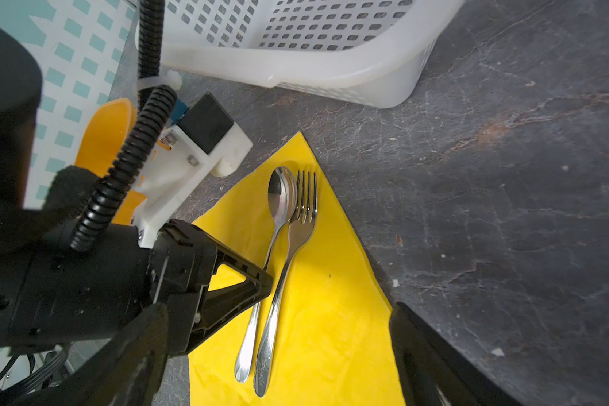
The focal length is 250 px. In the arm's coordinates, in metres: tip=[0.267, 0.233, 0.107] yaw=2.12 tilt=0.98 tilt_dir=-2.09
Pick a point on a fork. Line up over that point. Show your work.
Fork: pixel (299, 232)
Going straight down, the gripper lands at: (354, 301)
Offset right in the picture ≈ -0.040 m
Offset up in the picture ≈ 0.046 m
Picture right, in the arm's axes = (cos(yaw), sin(yaw)) = (cos(2.12), sin(2.12)) = (-0.522, 0.853)
Picture up, in the arm's axes = (-sin(yaw), cos(yaw)) = (-0.853, -0.522)
Move = offset right * picture right + offset up * picture up = -0.040 * (-0.522, 0.853) + 0.046 * (-0.853, -0.522) = (-0.018, -0.058) m
Target = tip + move = (0.267, 0.233) + (-0.018, -0.058) = (0.249, 0.175) m
Distance to move = sqrt((-0.018)^2 + (-0.058)^2) = 0.061 m
Lined up already (within 0.02 m)? 0.061 >= 0.02, so no
